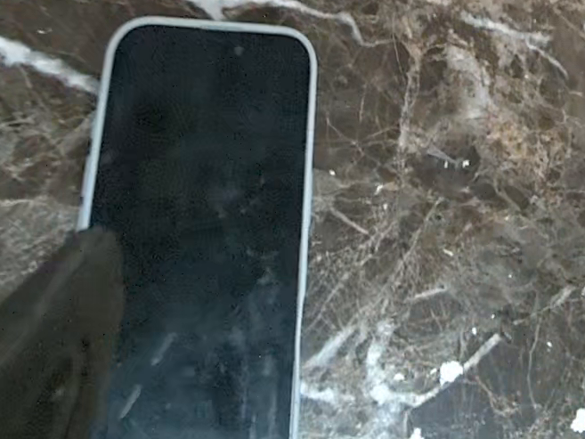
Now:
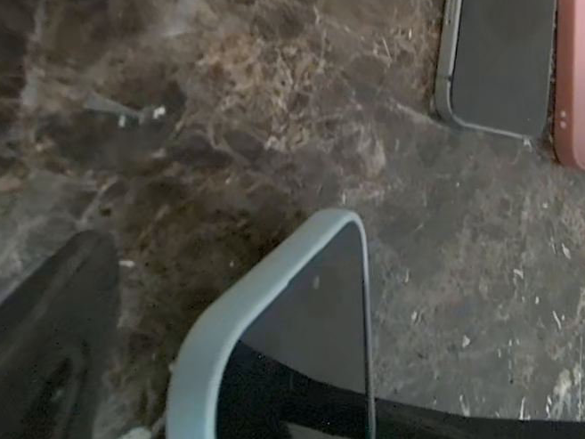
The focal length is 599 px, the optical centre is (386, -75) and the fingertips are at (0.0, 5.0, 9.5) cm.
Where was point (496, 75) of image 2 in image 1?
out of view
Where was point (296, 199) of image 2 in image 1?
[553, 245]
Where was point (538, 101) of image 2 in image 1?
out of view
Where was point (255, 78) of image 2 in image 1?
[522, 153]
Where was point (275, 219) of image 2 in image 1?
[538, 254]
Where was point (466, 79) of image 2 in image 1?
out of view
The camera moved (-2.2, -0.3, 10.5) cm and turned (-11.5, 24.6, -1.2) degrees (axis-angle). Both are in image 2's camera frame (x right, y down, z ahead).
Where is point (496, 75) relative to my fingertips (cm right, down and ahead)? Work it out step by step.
Match in image 1: out of view, so can't triangulate
Depth by eye ≈ 24.5 cm
Right of the camera ≈ 4.5 cm
Down from the camera ≈ 5.7 cm
From the fingertips = (right, down, depth) − fingertips = (4.5, 5.7, 24.5) − (0.0, 5.0, 9.5) = (4.5, 0.7, 15.0) cm
Between the fingers? no
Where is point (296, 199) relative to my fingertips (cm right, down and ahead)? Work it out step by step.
Match in image 1: (553, 245)
Lens distortion: small, but non-square pixels can throw off triangulation
Depth by eye ≈ 17.7 cm
Right of the camera ≈ -2.6 cm
Down from the camera ≈ 7.6 cm
From the fingertips = (right, down, depth) − fingertips = (-2.6, 7.6, 17.7) − (0.0, 5.0, 9.5) = (-2.6, 2.6, 8.2) cm
Between the fingers? no
